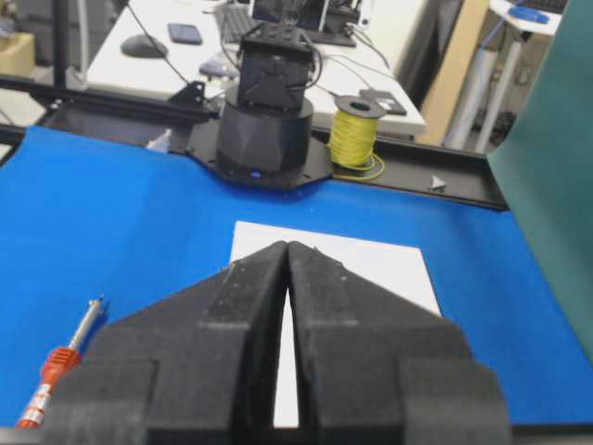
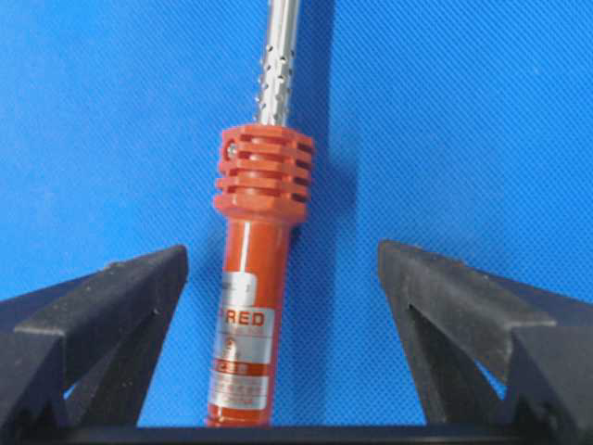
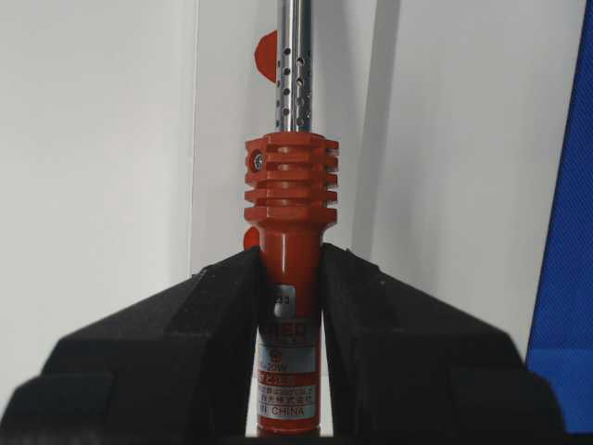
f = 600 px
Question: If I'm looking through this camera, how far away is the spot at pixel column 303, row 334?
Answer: 14.9 cm

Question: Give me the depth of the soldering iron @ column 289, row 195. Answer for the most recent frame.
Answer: 14.6 cm

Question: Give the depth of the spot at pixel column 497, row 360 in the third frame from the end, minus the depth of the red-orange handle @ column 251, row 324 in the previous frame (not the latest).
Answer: 42.1 cm

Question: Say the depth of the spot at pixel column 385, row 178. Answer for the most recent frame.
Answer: 22.3 cm

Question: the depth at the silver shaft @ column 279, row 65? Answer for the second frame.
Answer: 14.2 cm

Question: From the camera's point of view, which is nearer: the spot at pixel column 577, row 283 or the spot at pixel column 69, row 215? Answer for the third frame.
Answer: the spot at pixel column 69, row 215

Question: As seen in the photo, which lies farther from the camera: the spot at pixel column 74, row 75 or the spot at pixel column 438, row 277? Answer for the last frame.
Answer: the spot at pixel column 438, row 277

